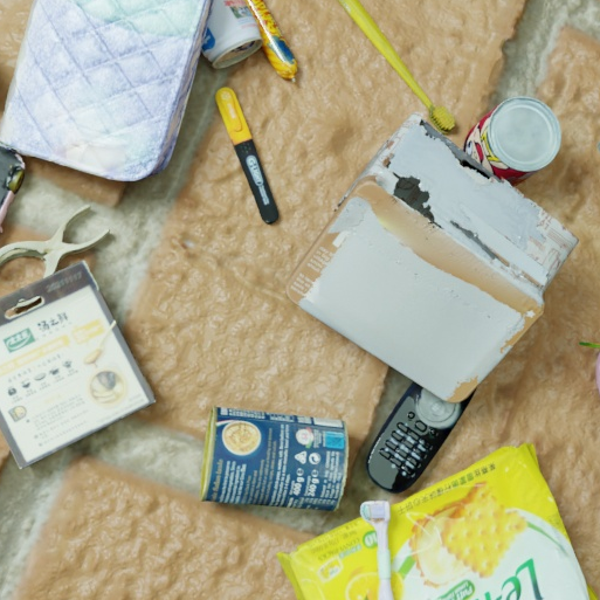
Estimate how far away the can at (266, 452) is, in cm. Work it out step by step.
Opposite edges: (205, 453), (348, 468)
True size across the view ≈ 11.6 cm
Apparent size = √((348 − 205)² + (468 − 453)²) = 144 px
Focal length ≈ 1070 px
Depth = focal length × true size ÷ apparent size = 1070 × 11.6 ÷ 144 = 86.2 cm
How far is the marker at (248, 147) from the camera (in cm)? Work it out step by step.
Opposite edges: (221, 88), (275, 223)
True size across the view ≈ 12.5 cm
Apparent size = √((275 − 221)² + (223 − 88)²) = 145 px
Depth = focal length × true size ÷ apparent size = 1070 × 12.5 ÷ 145 = 92.2 cm
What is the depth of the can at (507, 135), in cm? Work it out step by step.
Opposite edges: (545, 104), (490, 171)
True size across the view ≈ 7.6 cm
Apparent size = √((545 − 490)² + (171 − 104)²) = 87 px
Depth = focal length × true size ÷ apparent size = 1070 × 7.6 ÷ 87 = 93.5 cm
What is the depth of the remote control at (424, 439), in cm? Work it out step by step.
Opposite edges: (370, 479), (471, 395)
True size across the view ≈ 11.3 cm
Apparent size = √((471 − 370)² + (479 − 395)²) = 131 px
Depth = focal length × true size ÷ apparent size = 1070 × 11.3 ÷ 131 = 92.3 cm
